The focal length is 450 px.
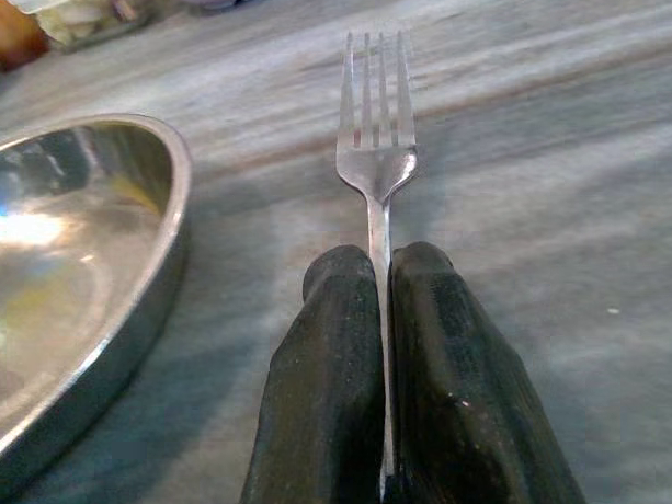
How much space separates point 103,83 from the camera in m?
0.300

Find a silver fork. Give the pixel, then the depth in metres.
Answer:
(375, 140), 0.142 metres

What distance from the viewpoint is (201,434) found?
0.326 feet

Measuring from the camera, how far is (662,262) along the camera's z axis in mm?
97

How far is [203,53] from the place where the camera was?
0.285 meters

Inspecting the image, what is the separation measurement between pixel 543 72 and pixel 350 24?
0.420 feet

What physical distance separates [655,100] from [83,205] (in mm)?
199

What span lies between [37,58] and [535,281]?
1.571 feet

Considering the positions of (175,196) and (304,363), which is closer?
(304,363)

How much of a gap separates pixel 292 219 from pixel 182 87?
16.0cm

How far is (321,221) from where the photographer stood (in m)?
0.136

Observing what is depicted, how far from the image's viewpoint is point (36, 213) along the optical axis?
0.176m

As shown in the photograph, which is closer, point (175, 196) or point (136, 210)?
point (175, 196)

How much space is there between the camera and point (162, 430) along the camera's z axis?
103 millimetres

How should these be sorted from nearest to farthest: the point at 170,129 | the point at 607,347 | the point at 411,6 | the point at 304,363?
the point at 304,363
the point at 607,347
the point at 170,129
the point at 411,6

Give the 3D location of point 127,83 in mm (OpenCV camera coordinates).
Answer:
(-136, -110, 286)

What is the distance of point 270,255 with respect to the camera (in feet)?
0.434

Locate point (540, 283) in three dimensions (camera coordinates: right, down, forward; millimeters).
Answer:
(47, 7, 102)
